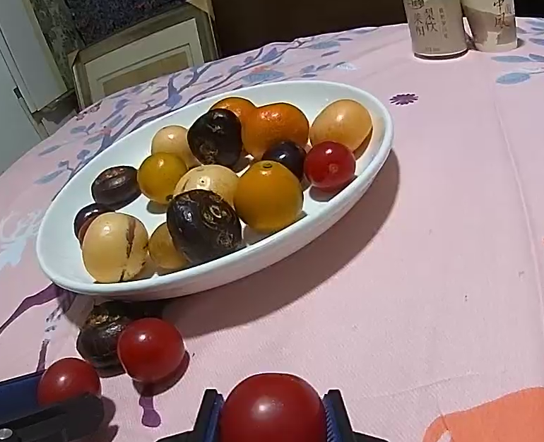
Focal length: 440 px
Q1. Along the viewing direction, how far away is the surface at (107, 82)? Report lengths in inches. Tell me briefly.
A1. Roughly 60.6in.

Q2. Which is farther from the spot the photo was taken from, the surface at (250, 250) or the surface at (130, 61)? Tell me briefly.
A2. The surface at (130, 61), by depth.

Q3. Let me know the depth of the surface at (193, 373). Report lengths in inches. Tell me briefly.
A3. Somewhere near 7.4in.

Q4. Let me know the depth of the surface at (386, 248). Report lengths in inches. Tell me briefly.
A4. Close to 8.5in.

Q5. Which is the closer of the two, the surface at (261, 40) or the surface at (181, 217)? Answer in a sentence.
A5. The surface at (181, 217) is nearer the lens.

